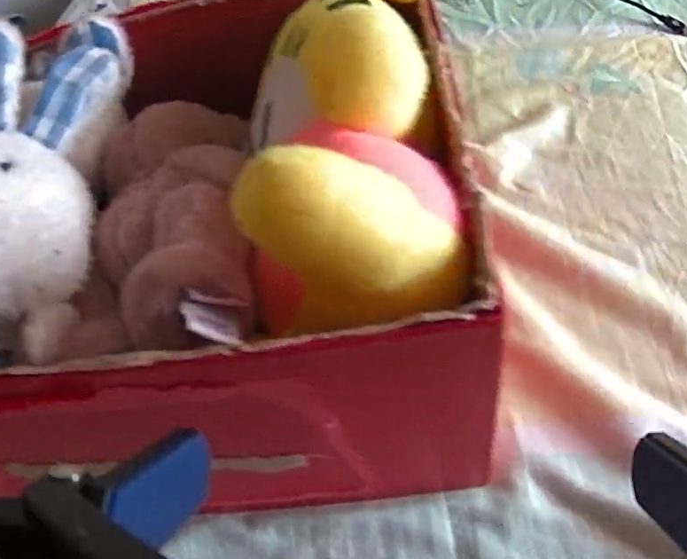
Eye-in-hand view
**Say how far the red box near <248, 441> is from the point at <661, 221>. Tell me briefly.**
About 25.3 centimetres.

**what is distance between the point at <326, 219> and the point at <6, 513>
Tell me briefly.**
10.3 centimetres or so.

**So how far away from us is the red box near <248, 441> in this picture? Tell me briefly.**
21.0 centimetres.

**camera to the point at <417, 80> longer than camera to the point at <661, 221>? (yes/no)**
No.

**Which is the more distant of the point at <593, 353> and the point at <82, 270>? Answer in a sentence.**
The point at <593, 353> is further.

